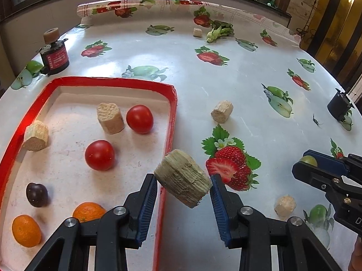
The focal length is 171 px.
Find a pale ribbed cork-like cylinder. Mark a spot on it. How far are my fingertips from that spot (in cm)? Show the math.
Where the fingertips would meet: at (182, 179), depth ≈ 13.1 cm
Pale ribbed cork-like cylinder: at (182, 182), depth ≈ 10.6 cm
Forward = object depth − fingertip depth = 10.6 − 13.1 = -2.5 cm
Right of the fingertips ≈ 0.0 cm
Down from the fingertips ≈ -0.4 cm
Straight-line distance = √(forward² + right² + down²) = √((-2.5)² + 0.0² + (-0.4)²) = 2.5 cm
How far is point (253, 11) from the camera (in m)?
0.976
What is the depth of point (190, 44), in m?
0.380
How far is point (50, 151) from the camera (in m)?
0.168
